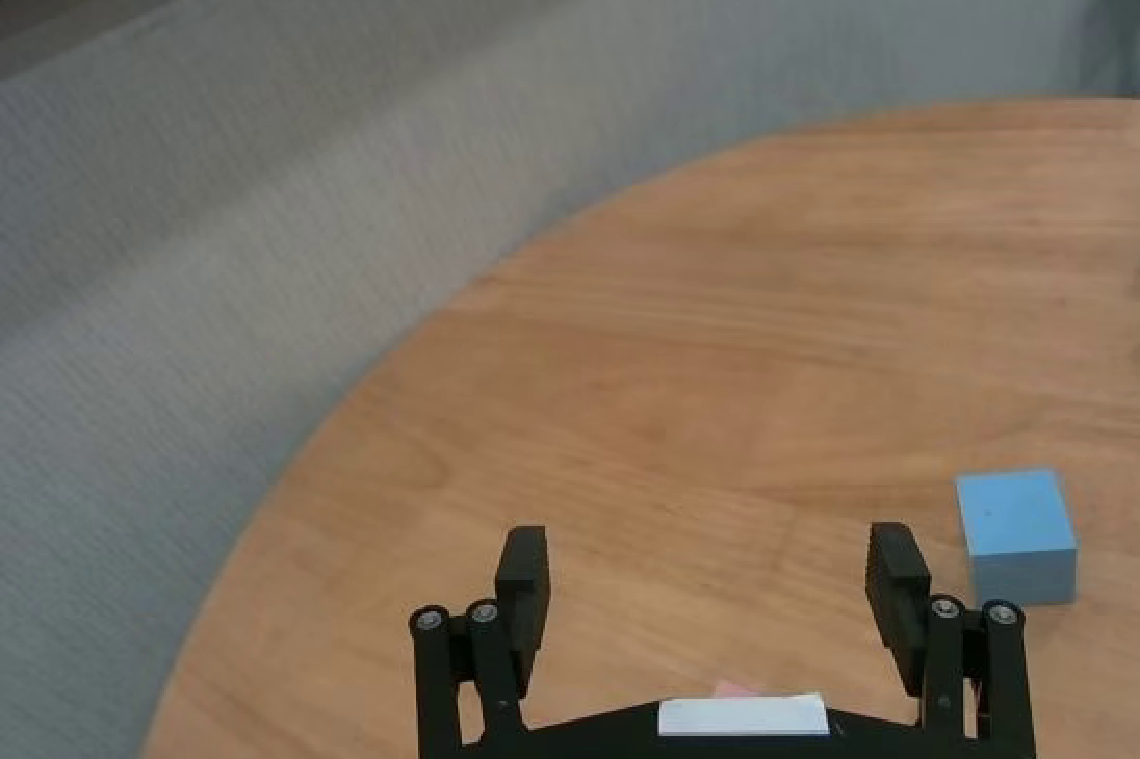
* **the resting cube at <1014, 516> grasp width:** 1.2 in
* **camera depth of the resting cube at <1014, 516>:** 9.8 in
